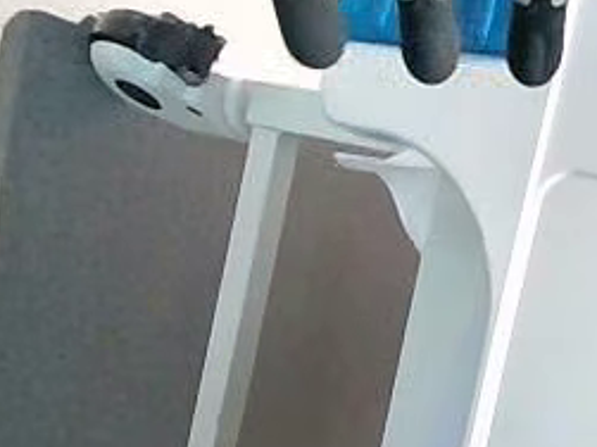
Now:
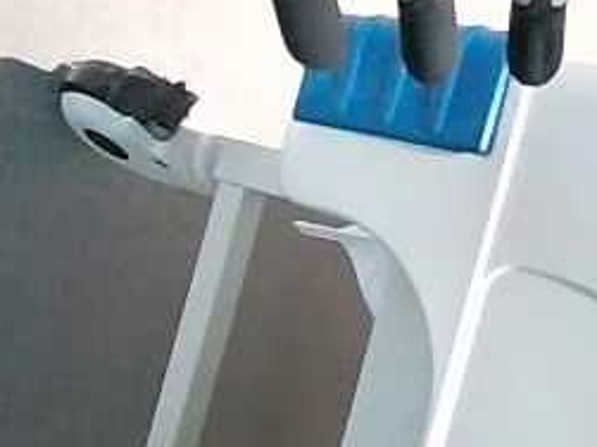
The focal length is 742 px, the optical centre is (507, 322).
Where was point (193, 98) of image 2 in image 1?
[222, 42]
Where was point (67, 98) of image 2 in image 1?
[96, 48]
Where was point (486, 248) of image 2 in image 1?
[539, 158]
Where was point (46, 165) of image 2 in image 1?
[80, 118]
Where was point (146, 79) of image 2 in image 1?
[173, 25]
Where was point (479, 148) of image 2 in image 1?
hidden
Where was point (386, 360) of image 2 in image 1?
[437, 285]
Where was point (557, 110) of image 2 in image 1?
out of view
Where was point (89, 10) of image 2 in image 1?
out of view
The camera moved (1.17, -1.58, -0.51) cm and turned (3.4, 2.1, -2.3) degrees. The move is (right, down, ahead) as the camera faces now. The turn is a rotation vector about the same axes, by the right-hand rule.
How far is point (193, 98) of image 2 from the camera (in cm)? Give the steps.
Same point in image 1: (222, 42)
Lens distortion: small
With the camera's turn undone = (222, 42) rotated by (-3.4, -2.1, 2.3) degrees = (207, 76)
Disparity in y = 76 - 98 = -22 px
Pixels from centre = 76 - 322 = -246 px
Depth = (focal length · move down - pixels from centre · move ahead) / disparity = (742 · (-1.58) - (-246) · (-0.51)) / (-22) = (-1172.36 - 125.46) / (-22) = -1297.82 / (-22) = 59.0 cm
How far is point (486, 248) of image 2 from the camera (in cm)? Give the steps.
Same point in image 1: (539, 158)
Lens distortion: small
With the camera's turn undone = (539, 158) rotated by (-3.4, -2.1, 2.3) degrees = (517, 205)
Disparity in y = 205 - 248 = -43 px
Pixels from centre = 205 - 322 = -117 px
Depth = (focal length · move down - pixels from centre · move ahead) / disparity = (742 · (-1.58) - (-117) · (-0.51)) / (-43) = (-1172.36 - 59.67) / (-43) = -1232.03 / (-43) = 28.7 cm
